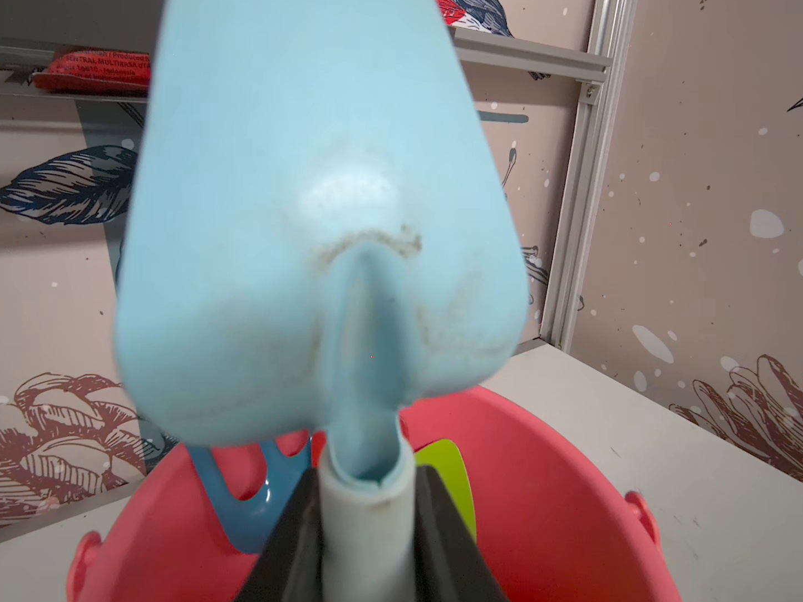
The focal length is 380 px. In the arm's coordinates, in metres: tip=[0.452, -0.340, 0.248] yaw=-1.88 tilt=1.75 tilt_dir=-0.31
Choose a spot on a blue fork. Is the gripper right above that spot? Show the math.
Blue fork: pixel (250, 518)
Where the gripper would land: (371, 480)
Offset right in the image ≈ -0.058 m
Offset up in the image ≈ 0.069 m, ignoring height (the point only appears below the landing spot because of the viewpoint)
Image right, in the arm's axes = (cos(yaw), sin(yaw)) = (cos(-1.88), sin(-1.88)) = (-0.304, -0.953)
Image up, in the arm's axes = (-sin(yaw), cos(yaw)) = (0.953, -0.304)
Move = offset right × image right + offset up × image up = -0.058 × (-0.304, -0.953) + 0.069 × (0.953, -0.304) = (0.083, 0.034) m
New position = tip + move = (0.452, -0.340) + (0.083, 0.034) = (0.535, -0.306) m
Distance to move = √(0.083² + 0.034²) = 0.090 m
Lined up (within 0.02 m)? 0.090 ≥ 0.02, so no
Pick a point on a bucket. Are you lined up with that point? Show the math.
Bucket: pixel (569, 542)
Where the gripper would land: (371, 480)
Offset right in the image ≈ 0.091 m
Offset up in the image ≈ 0.052 m, ignoring height (the point only appears below the landing spot because of the viewpoint)
Image right, in the arm's axes = (cos(yaw), sin(yaw)) = (cos(-1.88), sin(-1.88)) = (-0.304, -0.953)
Image up, in the arm's axes = (-sin(yaw), cos(yaw)) = (0.953, -0.304)
Move = offset right × image right + offset up × image up = 0.091 × (-0.304, -0.953) + 0.052 × (0.953, -0.304) = (0.022, -0.103) m
New position = tip + move = (0.452, -0.340) + (0.022, -0.103) = (0.474, -0.443) m
Distance to move = √(0.022² + (-0.103)²) = 0.105 m
Lined up (within 0.02 m)? 0.105 ≥ 0.02, so no
